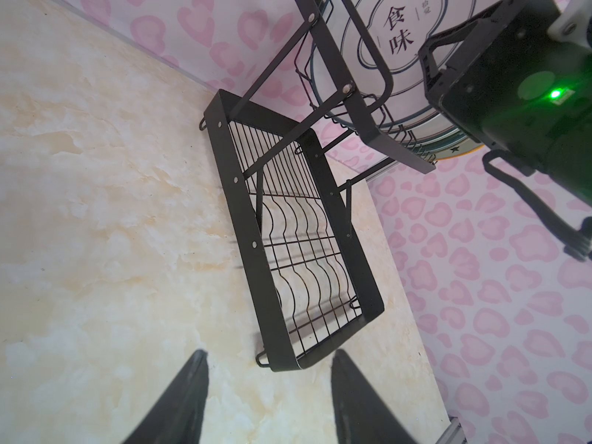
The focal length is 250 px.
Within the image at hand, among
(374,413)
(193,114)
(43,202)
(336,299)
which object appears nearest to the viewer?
(374,413)

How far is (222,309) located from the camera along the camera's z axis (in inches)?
12.87

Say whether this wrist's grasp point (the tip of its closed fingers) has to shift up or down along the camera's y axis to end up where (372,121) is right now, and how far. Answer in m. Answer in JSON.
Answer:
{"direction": "up", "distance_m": 0.140}

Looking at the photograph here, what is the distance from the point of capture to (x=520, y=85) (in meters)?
0.164

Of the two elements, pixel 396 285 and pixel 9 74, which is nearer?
pixel 9 74

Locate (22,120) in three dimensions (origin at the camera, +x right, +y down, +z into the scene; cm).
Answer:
(-29.5, -10.3, 23.4)

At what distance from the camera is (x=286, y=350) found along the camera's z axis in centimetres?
29.7

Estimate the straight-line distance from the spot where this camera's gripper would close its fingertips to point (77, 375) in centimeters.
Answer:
22.2

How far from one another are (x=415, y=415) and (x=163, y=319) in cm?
58.8

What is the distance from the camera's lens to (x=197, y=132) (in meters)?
0.416

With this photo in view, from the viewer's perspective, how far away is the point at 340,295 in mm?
517

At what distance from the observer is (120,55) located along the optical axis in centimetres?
35.9

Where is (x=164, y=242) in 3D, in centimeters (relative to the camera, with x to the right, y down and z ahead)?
(-16.9, 2.4, 30.2)

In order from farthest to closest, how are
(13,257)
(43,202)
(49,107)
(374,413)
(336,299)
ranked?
(336,299), (49,107), (43,202), (13,257), (374,413)

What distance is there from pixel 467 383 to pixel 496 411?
0.071 meters

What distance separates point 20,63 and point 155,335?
1.089ft

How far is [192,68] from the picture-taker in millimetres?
480

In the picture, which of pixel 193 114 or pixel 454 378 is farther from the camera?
pixel 454 378

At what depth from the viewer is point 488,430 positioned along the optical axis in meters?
0.689

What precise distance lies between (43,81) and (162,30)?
226 millimetres

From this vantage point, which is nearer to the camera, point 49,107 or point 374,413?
point 374,413

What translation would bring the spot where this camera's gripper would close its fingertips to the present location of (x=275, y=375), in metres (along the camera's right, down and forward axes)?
(-0.019, 0.152, 0.255)

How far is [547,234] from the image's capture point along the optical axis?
68.1 cm

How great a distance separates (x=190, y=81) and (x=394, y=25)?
1.155 feet

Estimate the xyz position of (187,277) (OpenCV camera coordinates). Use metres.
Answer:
(-0.141, 0.067, 0.307)

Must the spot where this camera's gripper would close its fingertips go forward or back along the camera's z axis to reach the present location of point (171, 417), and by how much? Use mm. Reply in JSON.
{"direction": "back", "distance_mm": 33}

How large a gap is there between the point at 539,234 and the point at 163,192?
0.863m
